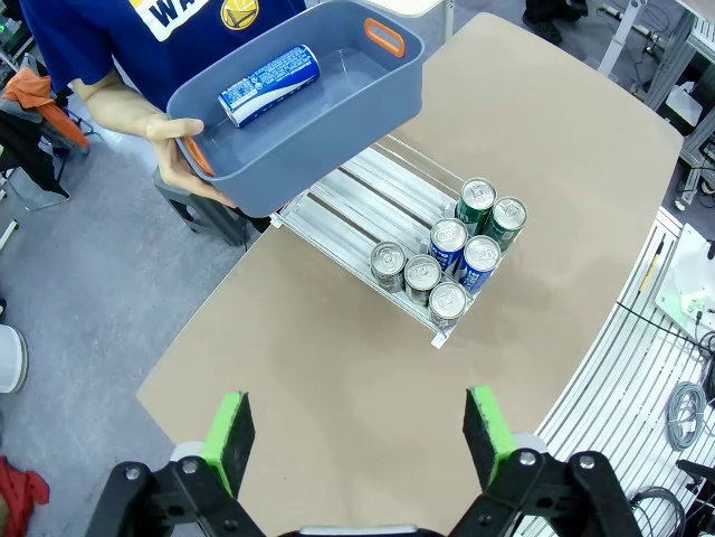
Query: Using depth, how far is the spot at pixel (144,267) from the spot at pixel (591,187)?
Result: roughly 6.0 feet
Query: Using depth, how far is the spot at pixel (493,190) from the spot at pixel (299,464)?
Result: roughly 1.8 feet
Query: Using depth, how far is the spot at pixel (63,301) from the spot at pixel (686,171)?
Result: roughly 11.1 feet
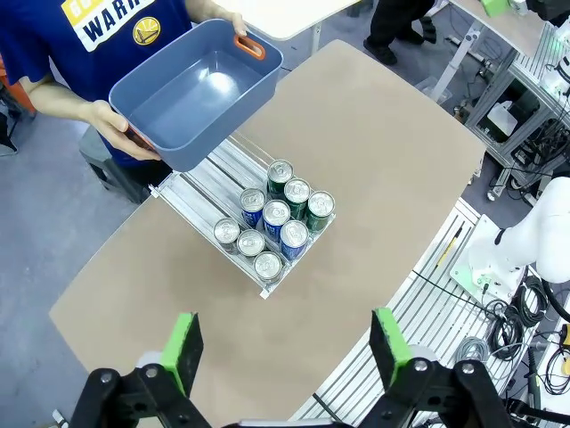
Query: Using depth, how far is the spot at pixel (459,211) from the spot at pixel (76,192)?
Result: roughly 6.5 feet
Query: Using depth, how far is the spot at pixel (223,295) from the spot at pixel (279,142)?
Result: roughly 1.3 feet
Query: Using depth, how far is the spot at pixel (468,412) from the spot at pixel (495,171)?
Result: roughly 7.3 feet
